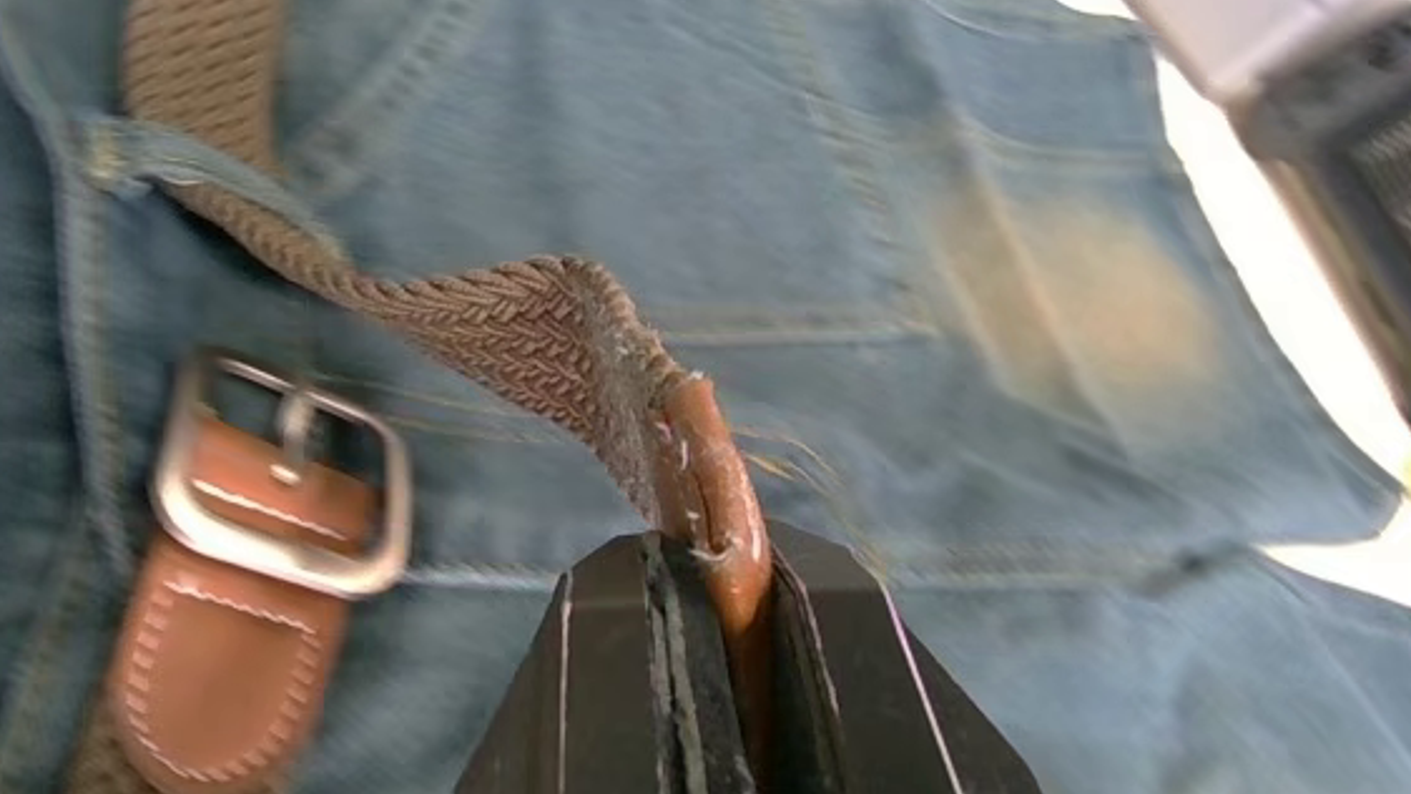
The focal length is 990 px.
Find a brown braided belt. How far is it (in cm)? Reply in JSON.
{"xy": [676, 445], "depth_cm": 8.9}
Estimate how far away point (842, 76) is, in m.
0.37
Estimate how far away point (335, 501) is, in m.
0.17
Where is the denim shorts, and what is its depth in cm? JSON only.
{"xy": [887, 194], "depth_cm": 34.7}
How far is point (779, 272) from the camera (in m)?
0.30
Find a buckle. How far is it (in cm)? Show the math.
Position in the image: (352, 576)
Opposite edges: (164, 437), (410, 516)
Apparent size = √((410 - 164)² + (516 - 437)²) = 258 px
True size ≈ 4.3 cm
Depth = focal length · true size / apparent size = 990 · 4.3 / 258 = 16.5 cm
